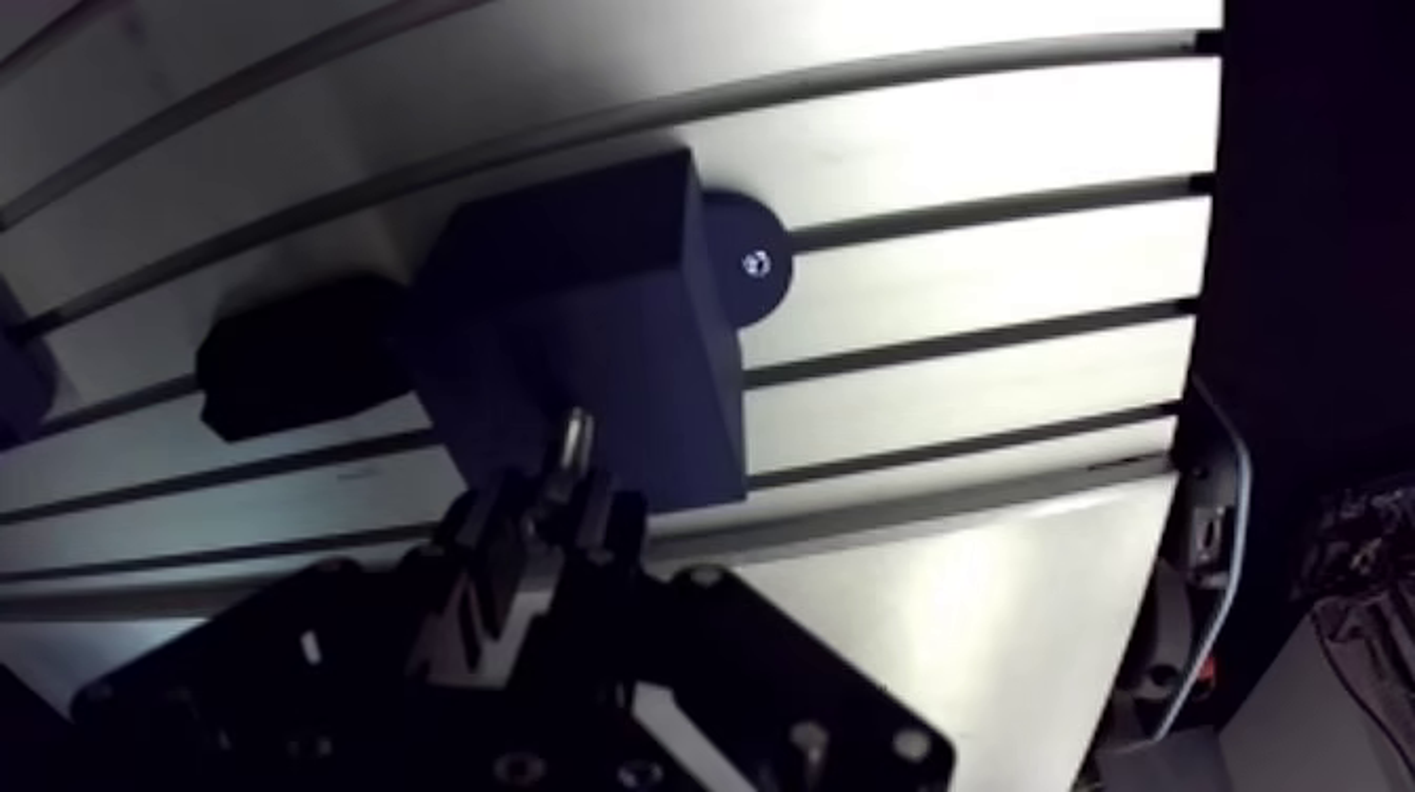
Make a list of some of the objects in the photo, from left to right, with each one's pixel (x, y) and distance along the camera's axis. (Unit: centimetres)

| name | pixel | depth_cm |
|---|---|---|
| dark blue box | [26, 392] | 26.4 |
| black plastic part | [316, 354] | 25.4 |
| dark blue box | [596, 293] | 17.8 |
| black plastic part | [1161, 643] | 36.5 |
| black plastic part | [1201, 540] | 31.6 |

